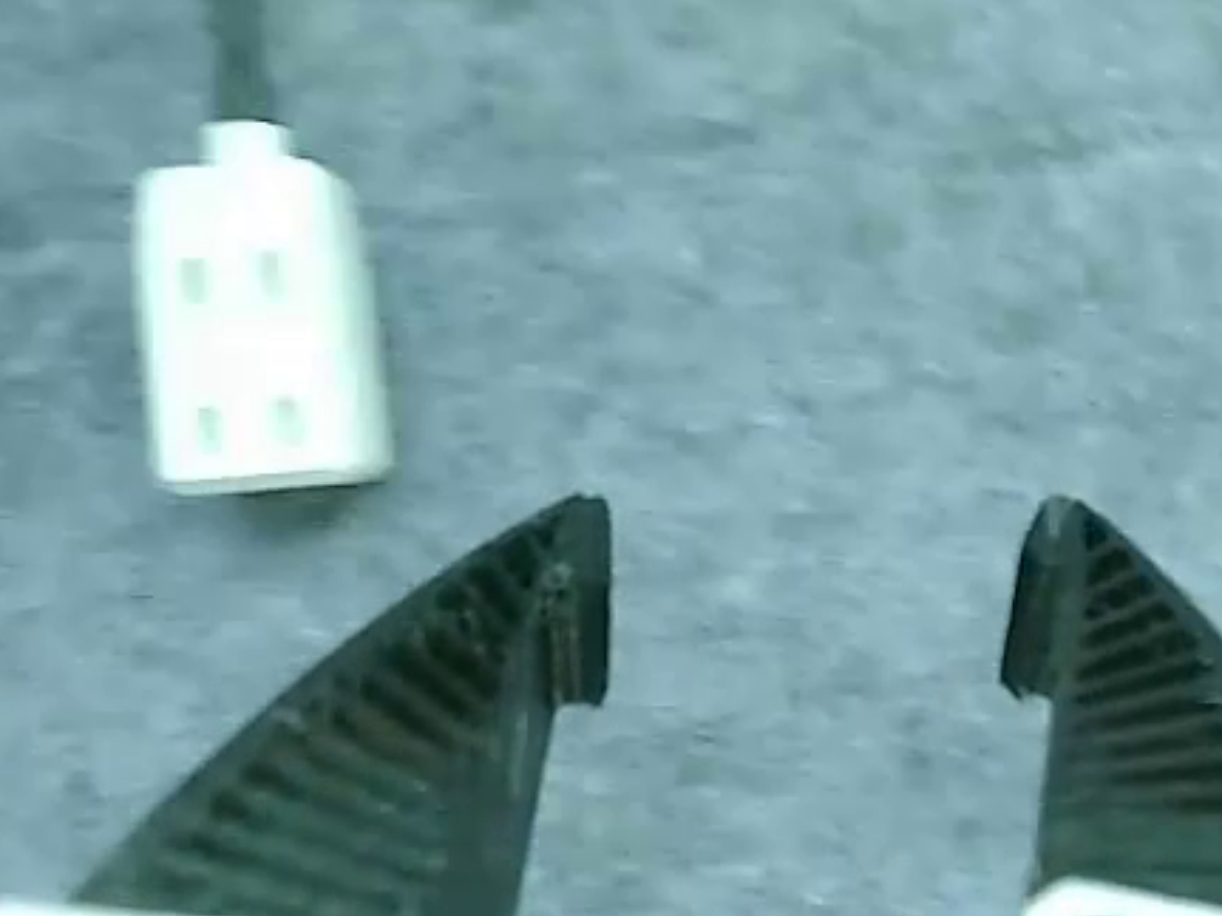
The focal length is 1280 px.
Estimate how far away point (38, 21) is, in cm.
21.0
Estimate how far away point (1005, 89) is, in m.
0.205
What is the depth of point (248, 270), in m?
0.195
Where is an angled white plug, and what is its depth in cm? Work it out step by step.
Location: (262, 353)
Endpoints: (237, 123), (276, 487)
Size in the image = √((276 - 237)² + (487 - 123)²) = 366 px
True size ≈ 5.9 cm
Distance = focal length × true size / size in the image = 1280 × 5.9 / 366 = 20.6 cm
